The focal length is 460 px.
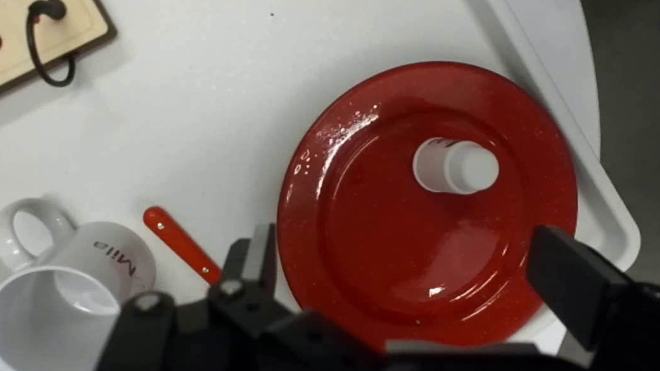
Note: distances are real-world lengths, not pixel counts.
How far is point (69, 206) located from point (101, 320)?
3.79 inches

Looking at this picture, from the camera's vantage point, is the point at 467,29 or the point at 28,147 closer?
the point at 28,147

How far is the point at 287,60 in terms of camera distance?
0.364m

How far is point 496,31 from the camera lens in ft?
1.228

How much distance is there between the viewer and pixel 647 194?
1395 millimetres

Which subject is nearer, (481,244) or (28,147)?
(28,147)

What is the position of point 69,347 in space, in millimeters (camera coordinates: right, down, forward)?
(-188, 117, 328)

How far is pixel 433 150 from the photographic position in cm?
36.9

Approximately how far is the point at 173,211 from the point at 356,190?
150 mm

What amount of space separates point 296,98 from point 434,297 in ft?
0.704

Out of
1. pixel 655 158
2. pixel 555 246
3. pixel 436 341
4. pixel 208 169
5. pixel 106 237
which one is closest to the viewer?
pixel 555 246

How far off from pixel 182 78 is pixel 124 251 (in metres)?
0.137

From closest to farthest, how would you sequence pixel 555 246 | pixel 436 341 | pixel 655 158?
pixel 555 246 < pixel 436 341 < pixel 655 158

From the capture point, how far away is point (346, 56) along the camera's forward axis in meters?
0.371

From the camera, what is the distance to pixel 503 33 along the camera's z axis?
37.1cm

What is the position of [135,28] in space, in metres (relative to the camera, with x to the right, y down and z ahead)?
(-0.145, -0.117, 0.343)

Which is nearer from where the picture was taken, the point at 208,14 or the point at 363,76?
the point at 208,14

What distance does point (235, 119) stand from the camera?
366mm

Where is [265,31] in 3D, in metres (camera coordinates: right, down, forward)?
(-0.050, -0.119, 0.358)

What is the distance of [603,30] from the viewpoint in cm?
126.3

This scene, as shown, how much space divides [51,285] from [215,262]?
128 millimetres

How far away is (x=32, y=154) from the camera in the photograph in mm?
347

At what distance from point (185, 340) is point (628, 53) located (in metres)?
1.502
